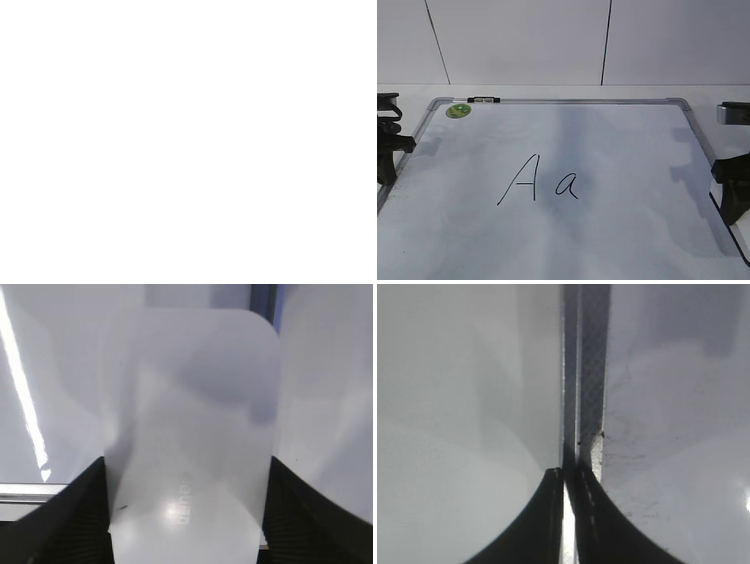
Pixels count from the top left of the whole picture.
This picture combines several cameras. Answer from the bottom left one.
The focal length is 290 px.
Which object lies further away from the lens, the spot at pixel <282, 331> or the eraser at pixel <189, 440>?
the spot at pixel <282, 331>

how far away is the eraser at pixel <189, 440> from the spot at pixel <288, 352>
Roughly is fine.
11 centimeters

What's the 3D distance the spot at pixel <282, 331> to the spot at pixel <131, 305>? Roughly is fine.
9 centimeters

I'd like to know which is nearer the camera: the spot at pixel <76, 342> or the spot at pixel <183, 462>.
the spot at pixel <183, 462>

